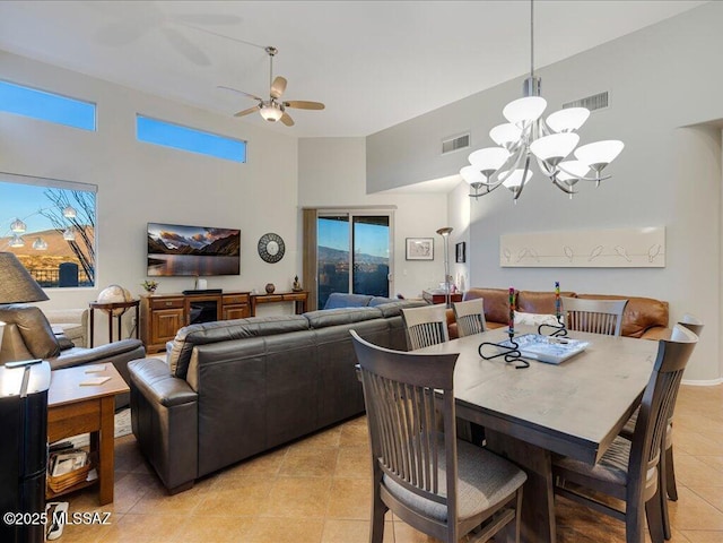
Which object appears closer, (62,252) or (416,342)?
(416,342)

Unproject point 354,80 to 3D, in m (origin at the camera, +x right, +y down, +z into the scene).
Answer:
(-0.11, -2.78, 5.05)

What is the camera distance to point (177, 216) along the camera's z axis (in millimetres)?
5930

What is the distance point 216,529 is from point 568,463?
168 centimetres

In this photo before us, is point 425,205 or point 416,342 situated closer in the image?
point 416,342

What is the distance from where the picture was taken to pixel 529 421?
1159 millimetres

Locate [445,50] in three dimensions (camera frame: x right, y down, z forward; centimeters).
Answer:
(104, -273, 426)

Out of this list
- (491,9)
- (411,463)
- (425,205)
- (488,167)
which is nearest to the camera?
(411,463)

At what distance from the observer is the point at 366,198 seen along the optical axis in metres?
7.23

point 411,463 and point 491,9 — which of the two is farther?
point 491,9

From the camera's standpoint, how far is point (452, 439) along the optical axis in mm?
1083

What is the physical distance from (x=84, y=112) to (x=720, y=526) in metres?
7.63

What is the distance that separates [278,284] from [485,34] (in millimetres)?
5449

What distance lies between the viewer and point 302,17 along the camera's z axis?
3.71 m

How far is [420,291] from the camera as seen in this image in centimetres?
708

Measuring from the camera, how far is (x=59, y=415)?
5.67 ft

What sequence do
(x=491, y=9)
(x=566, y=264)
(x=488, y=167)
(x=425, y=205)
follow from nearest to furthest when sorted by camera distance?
(x=488, y=167), (x=491, y=9), (x=566, y=264), (x=425, y=205)

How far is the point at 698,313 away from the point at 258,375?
15.0ft

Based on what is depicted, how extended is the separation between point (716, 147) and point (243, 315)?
6834mm

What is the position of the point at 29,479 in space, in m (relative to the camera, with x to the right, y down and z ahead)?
(-1.01, 0.63, 1.05)

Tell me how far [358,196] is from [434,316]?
17.3ft

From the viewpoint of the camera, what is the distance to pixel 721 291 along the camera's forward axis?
12.5 feet

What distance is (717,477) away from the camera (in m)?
2.12
